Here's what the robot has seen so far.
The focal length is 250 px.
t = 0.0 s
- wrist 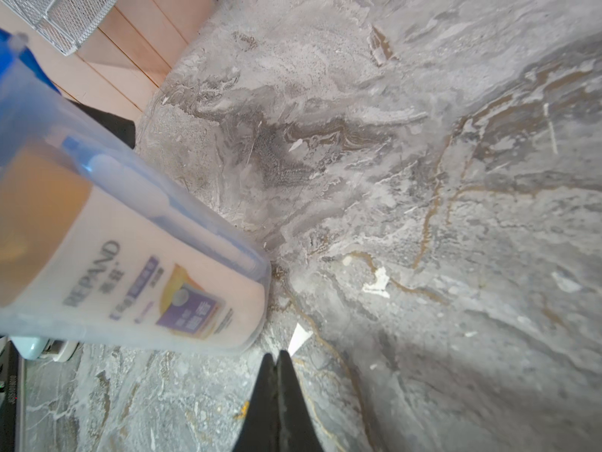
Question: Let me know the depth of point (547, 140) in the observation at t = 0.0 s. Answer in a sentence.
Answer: That's 11.7 centimetres.

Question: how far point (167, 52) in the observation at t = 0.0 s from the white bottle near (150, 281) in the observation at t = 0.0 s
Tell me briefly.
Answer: Just about 66.7 centimetres.

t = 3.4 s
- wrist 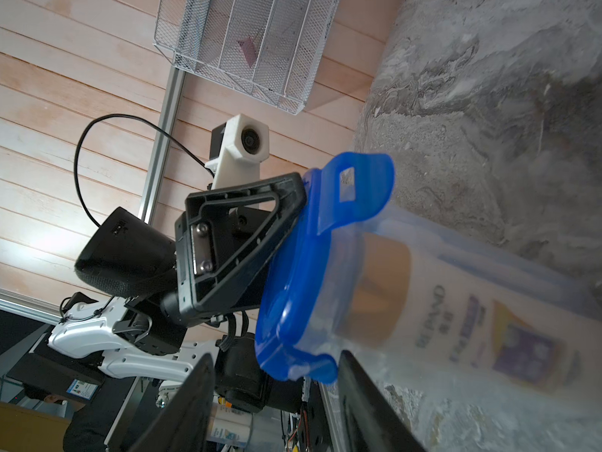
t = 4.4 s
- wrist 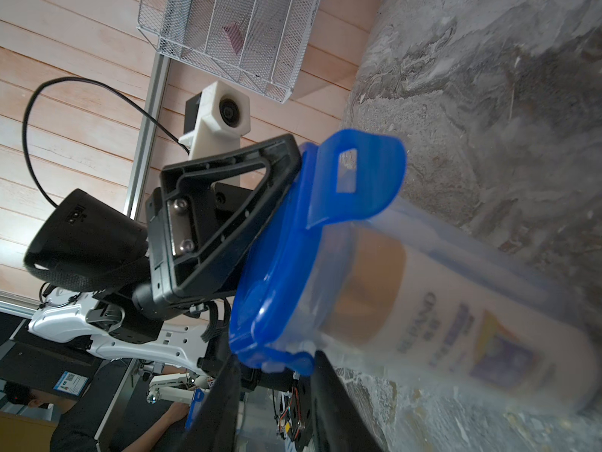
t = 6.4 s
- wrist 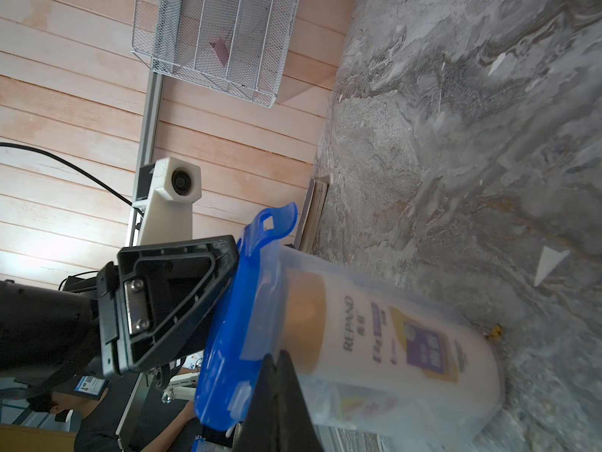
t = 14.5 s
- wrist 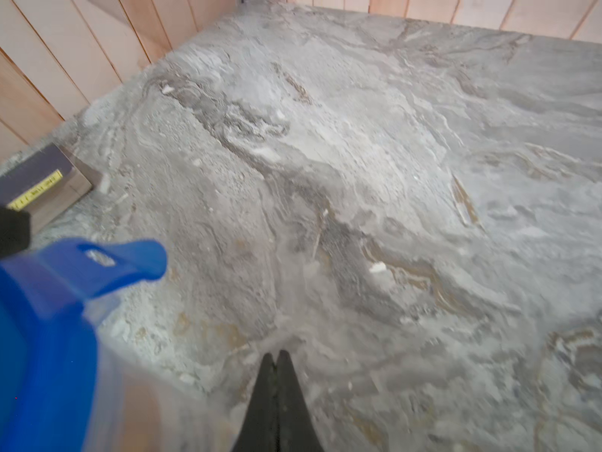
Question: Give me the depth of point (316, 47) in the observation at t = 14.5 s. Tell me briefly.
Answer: 39.5 centimetres, roughly.

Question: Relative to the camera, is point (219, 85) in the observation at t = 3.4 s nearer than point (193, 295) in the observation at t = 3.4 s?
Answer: no

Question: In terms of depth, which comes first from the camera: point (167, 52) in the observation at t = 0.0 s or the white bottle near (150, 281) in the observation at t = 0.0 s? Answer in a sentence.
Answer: The nearer one is the white bottle near (150, 281) in the observation at t = 0.0 s.

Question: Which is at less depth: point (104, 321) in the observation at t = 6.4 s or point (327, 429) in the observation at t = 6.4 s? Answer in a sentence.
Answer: Point (327, 429) in the observation at t = 6.4 s sits closer.

